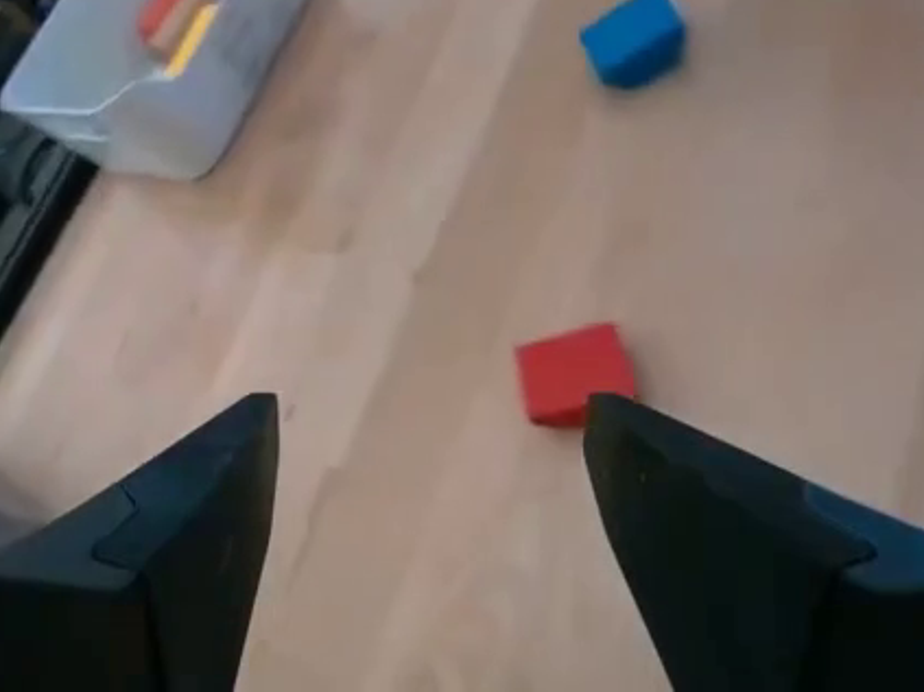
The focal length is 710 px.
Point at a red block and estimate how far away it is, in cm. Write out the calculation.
Position in the image: (575, 365)
Edges: (523, 394), (630, 364)
Size in pixels = √((630 - 523)² + (394 - 364)²) = 111 px
Actual size ≈ 3.8 cm
Depth = focal length · actual size / size in pixels = 710 · 3.8 / 111 = 24.3 cm
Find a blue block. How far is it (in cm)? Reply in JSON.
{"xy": [632, 40], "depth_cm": 29.9}
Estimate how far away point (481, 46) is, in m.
0.374
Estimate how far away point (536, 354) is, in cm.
26.1
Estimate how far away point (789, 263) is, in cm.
25.0
